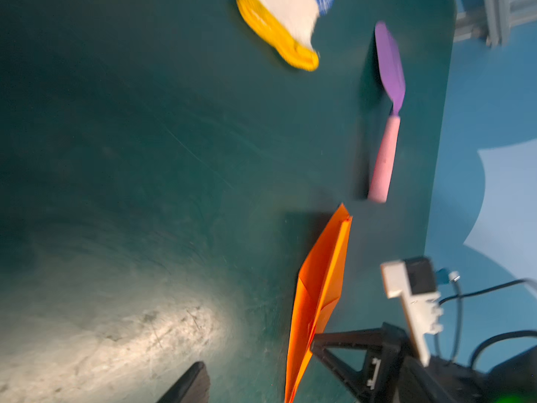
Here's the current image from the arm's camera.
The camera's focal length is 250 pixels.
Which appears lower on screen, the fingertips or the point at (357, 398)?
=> the point at (357, 398)
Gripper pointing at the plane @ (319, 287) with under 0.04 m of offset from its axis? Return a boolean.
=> false
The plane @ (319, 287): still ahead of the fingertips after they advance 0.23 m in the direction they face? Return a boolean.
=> false
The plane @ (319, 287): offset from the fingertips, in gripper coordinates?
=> right by 0.017 m; down by 0.087 m; forward by 0.140 m
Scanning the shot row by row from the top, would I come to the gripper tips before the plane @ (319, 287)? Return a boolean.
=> false
